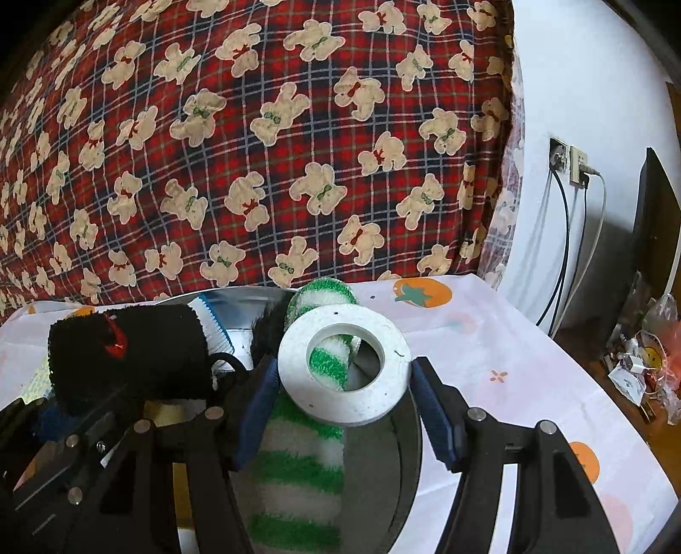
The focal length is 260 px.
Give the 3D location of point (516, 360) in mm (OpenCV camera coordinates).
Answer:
(192, 73, 237)

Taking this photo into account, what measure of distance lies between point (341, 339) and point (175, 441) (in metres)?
0.104

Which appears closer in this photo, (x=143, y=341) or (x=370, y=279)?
(x=143, y=341)

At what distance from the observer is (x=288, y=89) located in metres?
0.239

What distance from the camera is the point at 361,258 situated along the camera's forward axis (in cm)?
39.2

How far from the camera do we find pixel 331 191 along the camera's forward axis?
0.328 metres

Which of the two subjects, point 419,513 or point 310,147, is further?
point 310,147

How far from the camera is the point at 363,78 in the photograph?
0.250 metres

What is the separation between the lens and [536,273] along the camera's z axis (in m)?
0.479

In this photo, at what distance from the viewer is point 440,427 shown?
0.076 metres

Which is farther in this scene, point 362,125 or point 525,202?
point 525,202

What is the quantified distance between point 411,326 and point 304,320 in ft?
0.668

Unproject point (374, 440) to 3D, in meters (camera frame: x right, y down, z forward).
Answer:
(0.021, 0.101, 0.161)

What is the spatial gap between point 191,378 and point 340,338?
3.34 inches

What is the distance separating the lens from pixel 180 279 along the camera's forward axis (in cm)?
34.7

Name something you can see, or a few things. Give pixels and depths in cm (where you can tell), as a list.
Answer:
- tablecloth [502, 354]: 24.9 cm
- green-striped sock [298, 465]: 9.1 cm
- white ring [345, 367]

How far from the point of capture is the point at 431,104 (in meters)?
0.287

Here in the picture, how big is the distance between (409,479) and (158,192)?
15.27 inches
